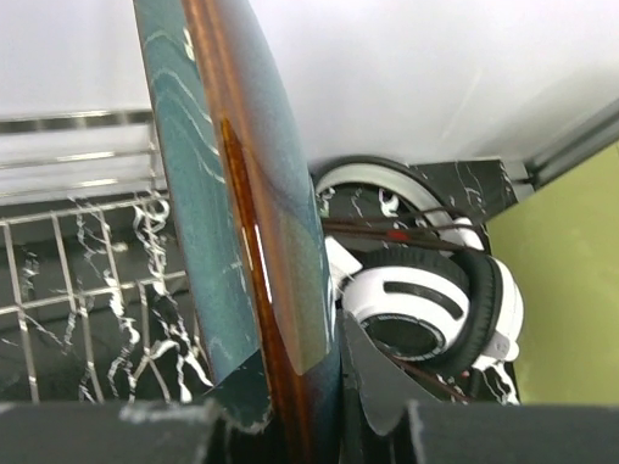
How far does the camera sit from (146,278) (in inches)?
14.44

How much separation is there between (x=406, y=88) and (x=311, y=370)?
12.00 inches

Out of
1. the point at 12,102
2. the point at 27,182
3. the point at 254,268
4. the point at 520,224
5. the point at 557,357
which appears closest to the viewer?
the point at 254,268

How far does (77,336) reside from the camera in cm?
33.7

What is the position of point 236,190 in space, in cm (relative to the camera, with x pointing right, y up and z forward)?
(-1.2, 0.7, 8.3)

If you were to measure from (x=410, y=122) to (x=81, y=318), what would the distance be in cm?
29.9

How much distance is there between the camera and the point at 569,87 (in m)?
0.42

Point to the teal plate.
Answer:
[216,206]

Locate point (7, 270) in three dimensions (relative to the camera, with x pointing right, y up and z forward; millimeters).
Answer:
(-213, -28, 340)

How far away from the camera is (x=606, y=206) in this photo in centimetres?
35.7

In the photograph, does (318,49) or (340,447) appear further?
(318,49)

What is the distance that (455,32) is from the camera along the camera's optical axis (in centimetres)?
30.6

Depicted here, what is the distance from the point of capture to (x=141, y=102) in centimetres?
29.4

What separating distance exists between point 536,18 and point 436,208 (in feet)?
0.53

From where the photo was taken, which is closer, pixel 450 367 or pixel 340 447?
pixel 340 447

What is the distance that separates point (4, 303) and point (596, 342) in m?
0.44

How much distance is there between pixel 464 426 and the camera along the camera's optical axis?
0.104 feet

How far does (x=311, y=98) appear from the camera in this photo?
0.34 meters
